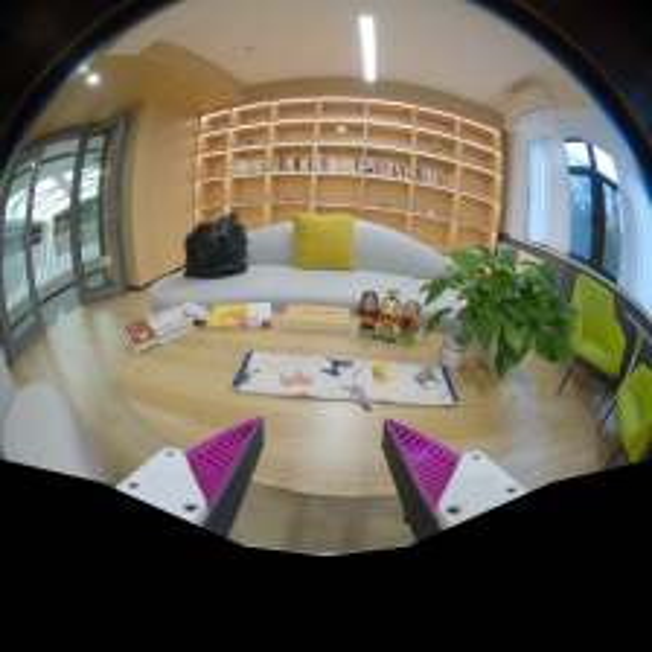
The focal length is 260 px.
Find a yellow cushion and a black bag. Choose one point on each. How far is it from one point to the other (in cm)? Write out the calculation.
Yellow cushion: at (324, 243), depth ≈ 154.3 cm
Black bag: at (216, 248), depth ≈ 122.8 cm
Difference in the image plane ≈ 58.2 cm
Depth difference = 154.3 - 122.8 = 31.5 cm
Distance = √(difference in the image plane² + depth difference²) = √(58.2² + 31.5²) = 66.2 cm
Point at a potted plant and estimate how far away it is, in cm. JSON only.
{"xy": [502, 298], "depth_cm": 46.5}
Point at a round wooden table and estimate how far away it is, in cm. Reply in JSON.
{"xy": [321, 481], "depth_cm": 33.1}
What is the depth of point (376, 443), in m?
0.402
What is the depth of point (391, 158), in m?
2.462
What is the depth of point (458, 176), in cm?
228.0
